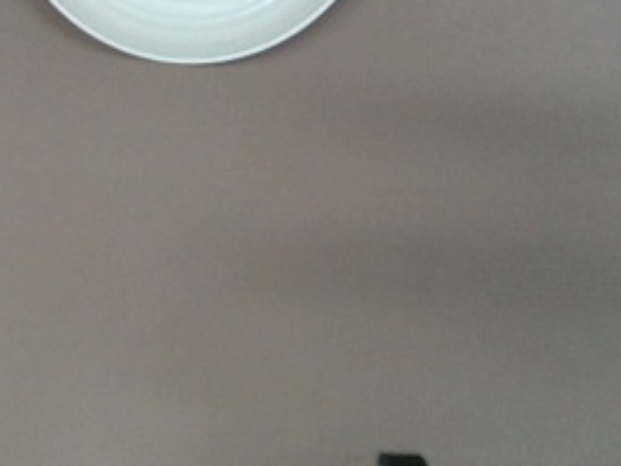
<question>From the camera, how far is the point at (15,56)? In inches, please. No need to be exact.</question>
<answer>19</answer>
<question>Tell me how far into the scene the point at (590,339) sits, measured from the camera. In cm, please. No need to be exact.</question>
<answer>61</answer>
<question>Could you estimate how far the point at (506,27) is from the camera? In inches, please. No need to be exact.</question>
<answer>21</answer>
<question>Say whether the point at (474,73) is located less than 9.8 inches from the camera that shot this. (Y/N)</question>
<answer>N.</answer>
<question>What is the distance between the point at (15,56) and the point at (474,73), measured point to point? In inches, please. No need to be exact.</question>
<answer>10</answer>
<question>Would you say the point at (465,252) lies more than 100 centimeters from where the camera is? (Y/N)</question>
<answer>N.</answer>
